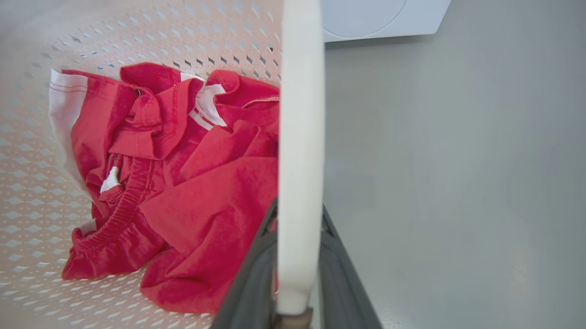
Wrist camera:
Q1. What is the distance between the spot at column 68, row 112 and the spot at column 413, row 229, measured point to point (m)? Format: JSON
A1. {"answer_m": 0.30}

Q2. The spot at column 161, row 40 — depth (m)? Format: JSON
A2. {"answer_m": 0.16}

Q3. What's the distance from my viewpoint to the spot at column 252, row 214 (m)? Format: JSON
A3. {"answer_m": 0.14}

